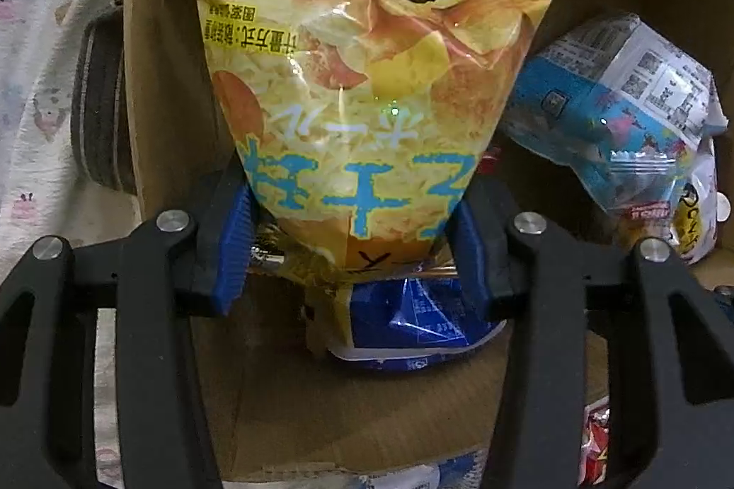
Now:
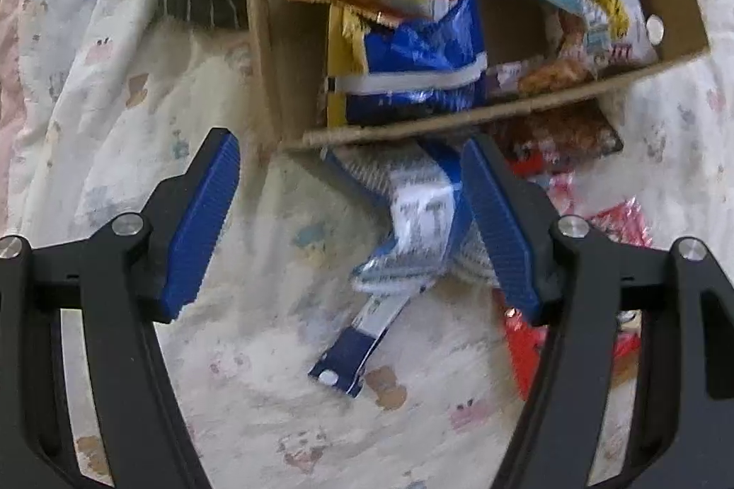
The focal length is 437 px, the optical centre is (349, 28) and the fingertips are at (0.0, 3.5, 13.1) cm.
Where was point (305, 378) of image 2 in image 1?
out of view
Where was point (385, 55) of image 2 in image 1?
[380, 329]
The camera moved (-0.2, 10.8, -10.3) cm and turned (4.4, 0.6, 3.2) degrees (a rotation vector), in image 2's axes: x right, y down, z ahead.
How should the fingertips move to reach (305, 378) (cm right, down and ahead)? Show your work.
In image 1: out of view, so can't triangulate
Depth by eye ≈ 18.0 cm
Right of the camera ≈ -2.4 cm
Down from the camera ≈ 19.1 cm
Offset = (right, down, depth) − fingertips = (-2.4, 19.1, 18.0) − (0.0, 3.5, 13.1) = (-2.4, 15.6, 4.9) cm
Between the fingers? no
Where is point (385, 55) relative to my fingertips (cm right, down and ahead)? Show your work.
In image 1: (380, 329)
Lens distortion: too large to triangulate
Depth by eye ≈ 23.2 cm
Right of the camera = (x − centre x) × depth ÷ focal length = (385 − 349) × 23.2 ÷ 437 = 1.9 cm
Down from the camera = (y − centre y) × depth ÷ focal length = (55 − 28) × 23.2 ÷ 437 = 1.4 cm
Offset = (right, down, depth) − fingertips = (1.9, 1.4, 23.2) − (0.0, 3.5, 13.1) = (1.9, -2.1, 10.1) cm
Between the fingers? no
